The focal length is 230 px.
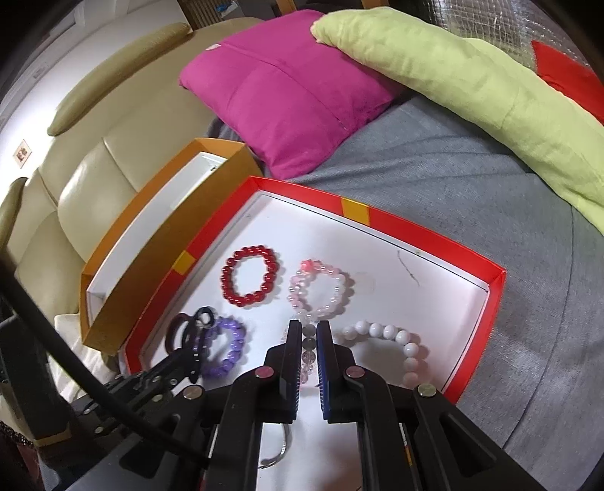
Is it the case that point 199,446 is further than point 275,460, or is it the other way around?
point 275,460

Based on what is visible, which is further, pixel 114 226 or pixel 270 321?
pixel 114 226

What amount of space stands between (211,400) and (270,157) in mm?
266

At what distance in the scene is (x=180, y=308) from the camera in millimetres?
223

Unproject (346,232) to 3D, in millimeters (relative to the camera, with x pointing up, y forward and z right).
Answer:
(28, 190, 34)

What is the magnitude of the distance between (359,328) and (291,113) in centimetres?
26.0

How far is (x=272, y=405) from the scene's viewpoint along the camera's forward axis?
64 millimetres

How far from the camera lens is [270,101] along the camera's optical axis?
246 millimetres

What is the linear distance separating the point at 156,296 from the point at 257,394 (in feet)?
0.69

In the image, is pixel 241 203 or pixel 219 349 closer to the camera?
pixel 219 349

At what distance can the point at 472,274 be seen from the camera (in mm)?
128

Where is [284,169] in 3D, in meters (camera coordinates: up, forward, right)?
(0.116, 0.262, -0.026)

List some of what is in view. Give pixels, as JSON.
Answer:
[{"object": "white bracelet", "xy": [395, 336]}, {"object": "clear beads", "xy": [308, 344]}]

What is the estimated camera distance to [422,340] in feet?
0.42

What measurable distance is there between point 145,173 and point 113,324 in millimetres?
298

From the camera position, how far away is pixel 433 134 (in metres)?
0.24

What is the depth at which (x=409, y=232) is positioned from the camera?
0.15m

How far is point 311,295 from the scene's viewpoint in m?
0.17
